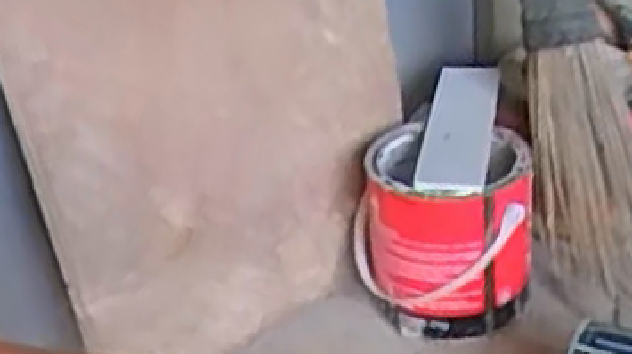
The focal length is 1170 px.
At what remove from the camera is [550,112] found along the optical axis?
106.7cm

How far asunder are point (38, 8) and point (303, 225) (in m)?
0.342

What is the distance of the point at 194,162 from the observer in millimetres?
1042

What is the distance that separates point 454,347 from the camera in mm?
1055

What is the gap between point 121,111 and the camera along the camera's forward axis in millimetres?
966

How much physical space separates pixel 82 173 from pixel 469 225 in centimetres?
32.6

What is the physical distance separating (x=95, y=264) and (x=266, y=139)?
211 millimetres

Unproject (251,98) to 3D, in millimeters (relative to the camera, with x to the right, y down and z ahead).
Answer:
(-58, -71, 1081)

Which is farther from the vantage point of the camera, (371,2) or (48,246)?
(371,2)

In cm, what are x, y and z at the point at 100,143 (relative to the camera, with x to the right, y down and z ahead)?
(-17.0, -2.6, 95.6)

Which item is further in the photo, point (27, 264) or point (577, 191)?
point (577, 191)

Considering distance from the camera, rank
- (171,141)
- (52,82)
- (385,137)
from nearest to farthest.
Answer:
(52,82) → (171,141) → (385,137)

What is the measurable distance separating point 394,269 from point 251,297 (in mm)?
132

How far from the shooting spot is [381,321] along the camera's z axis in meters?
1.089

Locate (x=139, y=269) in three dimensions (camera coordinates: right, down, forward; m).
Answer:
(-0.145, 0.077, 0.989)

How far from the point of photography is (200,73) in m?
1.026

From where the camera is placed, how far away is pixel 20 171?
0.942 metres

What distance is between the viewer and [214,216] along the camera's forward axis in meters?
1.062

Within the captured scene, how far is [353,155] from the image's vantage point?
1.138 meters

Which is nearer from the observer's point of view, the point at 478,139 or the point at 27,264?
the point at 27,264

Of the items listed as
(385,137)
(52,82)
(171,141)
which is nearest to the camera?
(52,82)

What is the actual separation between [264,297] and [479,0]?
56.4 centimetres

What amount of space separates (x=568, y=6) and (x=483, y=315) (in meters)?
0.301
